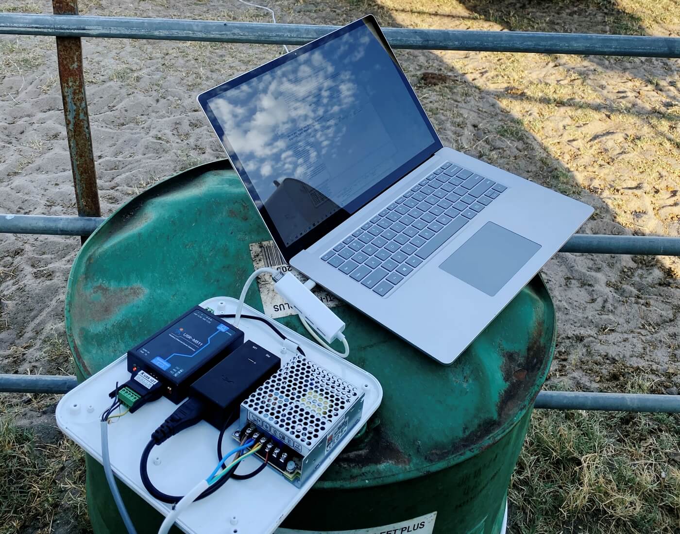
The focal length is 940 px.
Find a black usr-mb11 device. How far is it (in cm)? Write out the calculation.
Location: (178, 357)
Opposite edges: (119, 398), (228, 323)
Apparent size = sqrt((228 - 119)^2 + (398 - 323)^2) = 132 px
Physical size: about 13.3 cm
Distance = focal length * physical size / apparent size = 940 * 13.3 / 132 = 94.7 cm
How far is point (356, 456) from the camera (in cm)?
97.4
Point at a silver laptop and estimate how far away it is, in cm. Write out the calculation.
Location: (382, 192)
Opposite edges: (241, 75), (511, 298)
Apparent size = sqrt((511 - 241)^2 + (298 - 75)^2) = 350 px
Physical size: about 43.5 cm
Distance = focal length * physical size / apparent size = 940 * 43.5 / 350 = 116.8 cm
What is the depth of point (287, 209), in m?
1.128
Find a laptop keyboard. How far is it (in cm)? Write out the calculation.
Location: (412, 227)
Opposite edges: (345, 274), (484, 177)
Apparent size = sqrt((484 - 345)^2 + (274 - 177)^2) = 169 px
Physical size: about 21.4 cm
Distance = focal length * physical size / apparent size = 940 * 21.4 / 169 = 119.0 cm
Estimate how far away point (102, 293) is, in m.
1.102
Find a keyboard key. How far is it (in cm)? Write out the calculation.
Location: (441, 238)
Opposite edges: (418, 257), (464, 217)
Apparent size = sqrt((464 - 418)^2 + (257 - 217)^2) = 61 px
Physical size: about 7.6 cm
Distance = focal length * physical size / apparent size = 940 * 7.6 / 61 = 117.1 cm
